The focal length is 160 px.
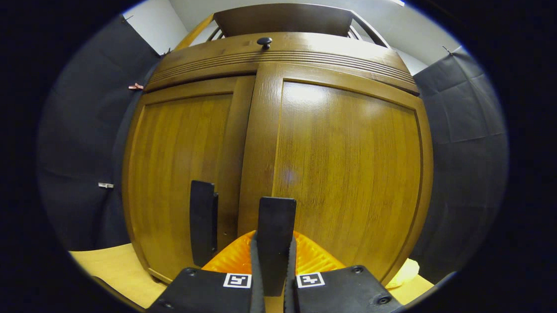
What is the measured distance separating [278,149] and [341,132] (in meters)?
0.076

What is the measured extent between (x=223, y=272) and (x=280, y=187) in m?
0.114

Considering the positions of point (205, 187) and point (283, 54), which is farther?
point (283, 54)

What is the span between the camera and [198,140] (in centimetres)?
20.2

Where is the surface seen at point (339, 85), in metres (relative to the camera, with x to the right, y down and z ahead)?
(0.078, -0.103, 0.176)

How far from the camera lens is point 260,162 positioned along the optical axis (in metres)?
0.172

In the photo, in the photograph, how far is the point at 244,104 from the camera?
0.666 feet

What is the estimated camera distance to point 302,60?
0.205 m

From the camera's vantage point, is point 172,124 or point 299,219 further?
point 172,124

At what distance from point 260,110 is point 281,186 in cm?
10.3

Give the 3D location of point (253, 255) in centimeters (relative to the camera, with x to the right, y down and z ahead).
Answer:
(-1.6, 7.5, 8.7)

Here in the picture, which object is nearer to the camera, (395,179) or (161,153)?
(395,179)

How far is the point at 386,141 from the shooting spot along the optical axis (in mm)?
167

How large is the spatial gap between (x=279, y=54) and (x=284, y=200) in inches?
9.63

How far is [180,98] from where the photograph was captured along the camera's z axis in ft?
0.701

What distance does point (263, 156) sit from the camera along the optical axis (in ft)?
0.566

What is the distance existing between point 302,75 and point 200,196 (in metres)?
0.211

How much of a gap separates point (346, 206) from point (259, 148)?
0.123 metres

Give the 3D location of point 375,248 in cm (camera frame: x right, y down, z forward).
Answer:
(12.9, 13.5, 14.7)

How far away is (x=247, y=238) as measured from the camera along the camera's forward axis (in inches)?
4.51

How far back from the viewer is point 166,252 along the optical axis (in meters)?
0.178
